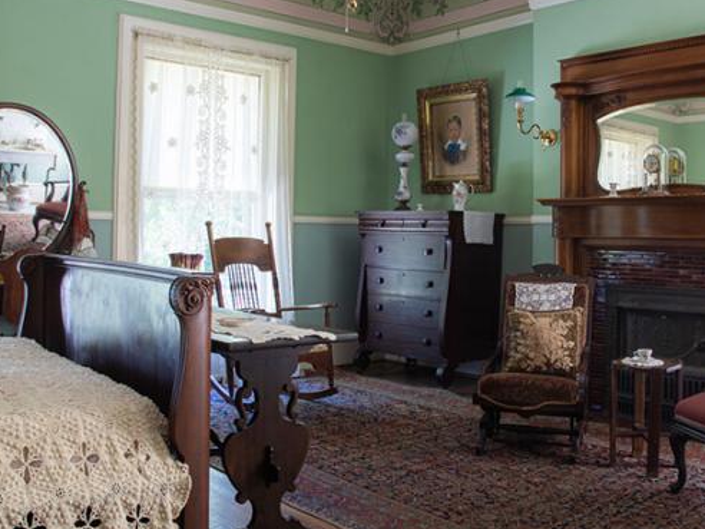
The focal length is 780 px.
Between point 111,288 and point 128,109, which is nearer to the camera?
point 111,288

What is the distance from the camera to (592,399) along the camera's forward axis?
521cm

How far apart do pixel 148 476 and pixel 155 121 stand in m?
4.00

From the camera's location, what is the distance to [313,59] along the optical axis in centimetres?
673

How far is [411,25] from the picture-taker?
7131 mm

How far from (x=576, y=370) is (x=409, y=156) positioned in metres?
3.09

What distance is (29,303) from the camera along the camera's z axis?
11.8ft

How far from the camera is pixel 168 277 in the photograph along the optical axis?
100 inches

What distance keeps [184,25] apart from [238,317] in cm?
327

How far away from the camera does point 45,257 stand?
3.58 metres

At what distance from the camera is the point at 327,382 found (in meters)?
6.03

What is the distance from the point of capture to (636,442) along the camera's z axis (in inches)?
161

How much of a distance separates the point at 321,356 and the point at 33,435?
309cm

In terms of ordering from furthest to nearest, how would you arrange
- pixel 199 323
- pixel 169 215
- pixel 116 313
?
pixel 169 215 → pixel 116 313 → pixel 199 323

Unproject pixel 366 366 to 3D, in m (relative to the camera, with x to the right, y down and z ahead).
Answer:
(0.12, 0.86, 6.63)

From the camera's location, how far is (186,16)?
5947mm

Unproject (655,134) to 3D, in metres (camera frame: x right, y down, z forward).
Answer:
(1.96, -0.84, 4.96)

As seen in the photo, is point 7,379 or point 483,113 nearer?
point 7,379

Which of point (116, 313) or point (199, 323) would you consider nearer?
point (199, 323)

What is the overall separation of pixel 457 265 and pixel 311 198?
1531 mm

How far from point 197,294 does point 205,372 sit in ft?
0.82

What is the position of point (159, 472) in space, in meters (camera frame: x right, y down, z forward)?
(-0.56, 0.60, 2.31)

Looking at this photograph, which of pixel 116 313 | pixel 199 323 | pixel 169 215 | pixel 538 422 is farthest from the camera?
pixel 169 215
